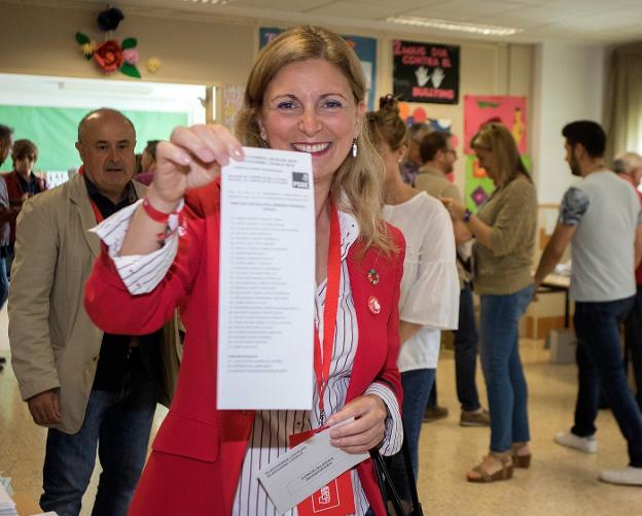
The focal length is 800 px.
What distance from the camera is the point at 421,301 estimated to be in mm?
2748

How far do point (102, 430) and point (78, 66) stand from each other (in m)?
4.34

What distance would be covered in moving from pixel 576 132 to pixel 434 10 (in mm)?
2758

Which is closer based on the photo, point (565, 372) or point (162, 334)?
point (162, 334)

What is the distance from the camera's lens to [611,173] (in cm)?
403

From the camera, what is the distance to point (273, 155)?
1.10 metres

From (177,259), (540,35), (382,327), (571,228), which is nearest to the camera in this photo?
(177,259)

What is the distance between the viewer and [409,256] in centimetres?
279

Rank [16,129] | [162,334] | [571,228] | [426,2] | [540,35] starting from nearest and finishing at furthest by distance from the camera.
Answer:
[162,334]
[571,228]
[426,2]
[540,35]
[16,129]

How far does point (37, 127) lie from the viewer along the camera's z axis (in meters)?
10.1

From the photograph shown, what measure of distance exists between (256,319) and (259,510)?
526mm

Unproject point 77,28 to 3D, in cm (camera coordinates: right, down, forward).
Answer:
(-189, -179, 622)

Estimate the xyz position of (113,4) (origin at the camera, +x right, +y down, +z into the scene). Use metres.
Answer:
(-1.62, -1.98, 6.26)

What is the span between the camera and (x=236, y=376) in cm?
106

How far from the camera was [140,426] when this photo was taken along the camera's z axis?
103 inches

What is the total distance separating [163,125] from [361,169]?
9314mm

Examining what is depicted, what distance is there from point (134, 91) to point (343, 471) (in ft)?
28.4

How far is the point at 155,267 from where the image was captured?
112 centimetres

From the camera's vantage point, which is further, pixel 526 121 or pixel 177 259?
pixel 526 121

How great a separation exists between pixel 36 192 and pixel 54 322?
4.11 metres

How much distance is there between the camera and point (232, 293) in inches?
41.5

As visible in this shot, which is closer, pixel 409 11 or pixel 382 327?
pixel 382 327

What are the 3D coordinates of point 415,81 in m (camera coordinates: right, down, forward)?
(0.88, -1.64, 7.47)
